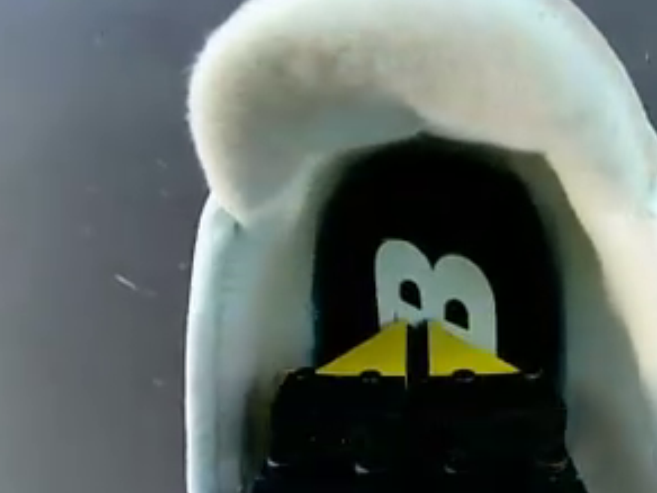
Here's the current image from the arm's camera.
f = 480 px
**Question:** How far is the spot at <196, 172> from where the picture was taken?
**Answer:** 17.5 centimeters.

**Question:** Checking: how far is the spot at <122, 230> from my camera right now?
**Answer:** 18.2 centimeters.

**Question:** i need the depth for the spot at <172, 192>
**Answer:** 17.7 centimeters.

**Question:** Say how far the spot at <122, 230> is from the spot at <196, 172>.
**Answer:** 4.2 centimeters.

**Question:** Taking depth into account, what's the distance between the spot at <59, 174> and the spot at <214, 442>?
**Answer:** 17.5 centimeters.

